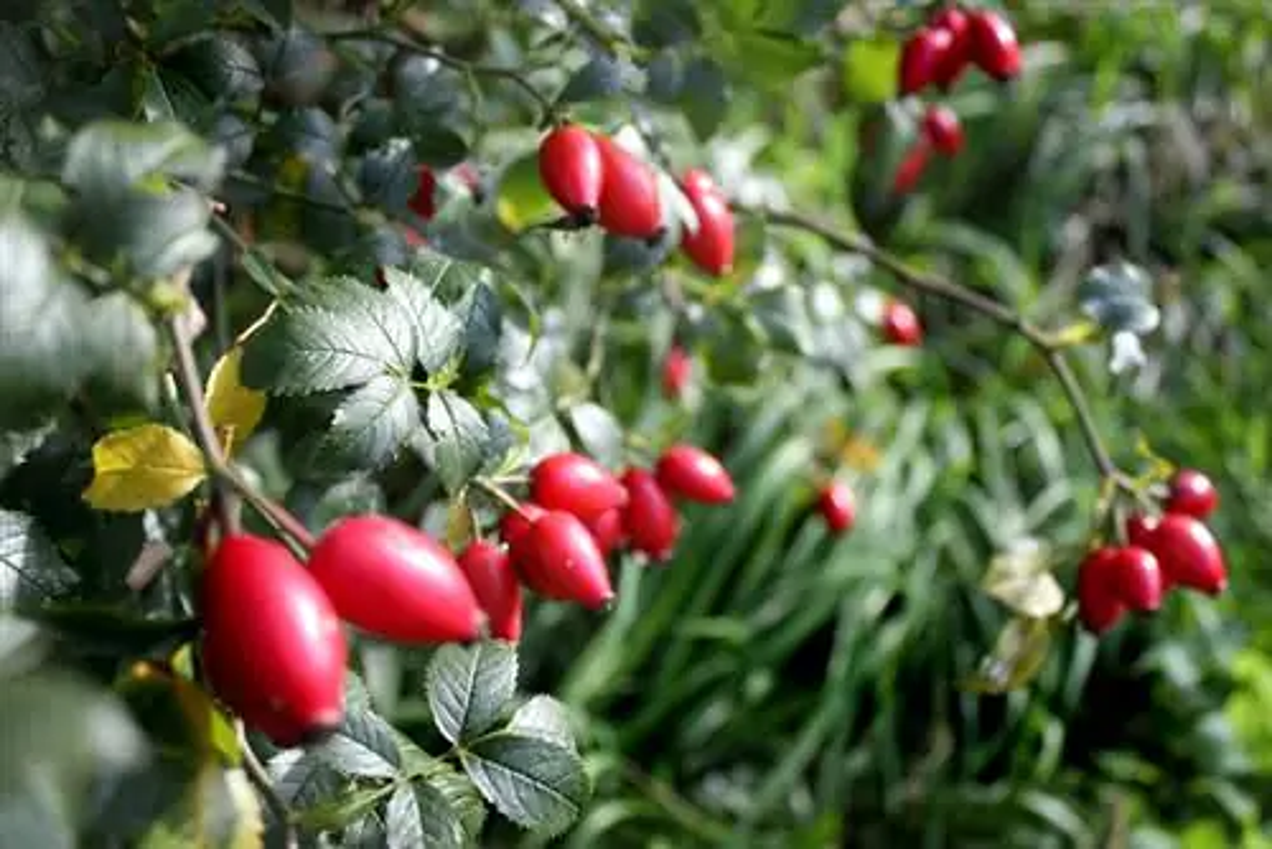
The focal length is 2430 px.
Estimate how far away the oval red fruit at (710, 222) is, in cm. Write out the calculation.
Edges: (704, 172), (709, 274)
True span ≈ 2.0 cm
Apparent span = √((709 - 704)² + (274 - 172)²) = 102 px
Distance from the camera = focal length · true span / apparent span = 2430 · 2.0 / 102 = 47.6 cm
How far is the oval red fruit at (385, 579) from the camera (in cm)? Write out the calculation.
Edges: (316, 542), (484, 626)
True span ≈ 2.3 cm
Apparent span = √((484 - 316)² + (626 - 542)²) = 188 px
Distance from the camera = focal length · true span / apparent span = 2430 · 2.3 / 188 = 29.7 cm
